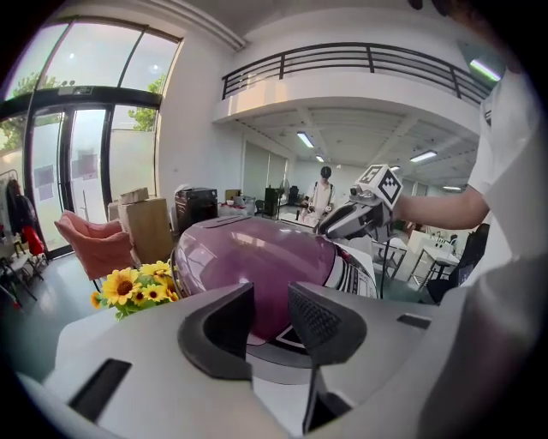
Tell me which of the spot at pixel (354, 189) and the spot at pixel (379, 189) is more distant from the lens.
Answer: The spot at pixel (354, 189) sits farther back.
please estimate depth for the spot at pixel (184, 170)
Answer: I'd say 7.5 feet.
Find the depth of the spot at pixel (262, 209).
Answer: It's 14.7 feet away.
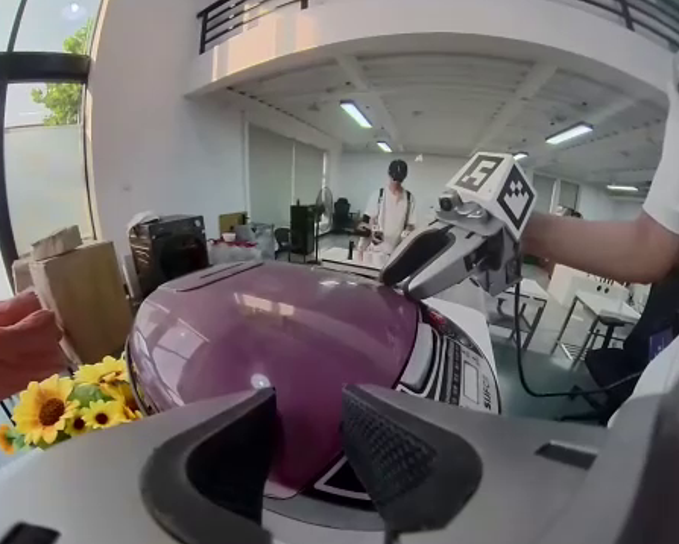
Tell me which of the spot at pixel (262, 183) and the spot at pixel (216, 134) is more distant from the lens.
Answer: The spot at pixel (262, 183) sits farther back.
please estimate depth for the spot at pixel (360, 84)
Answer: I'd say 7.7 feet.
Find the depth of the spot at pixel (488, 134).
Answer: It's 11.8 feet away.
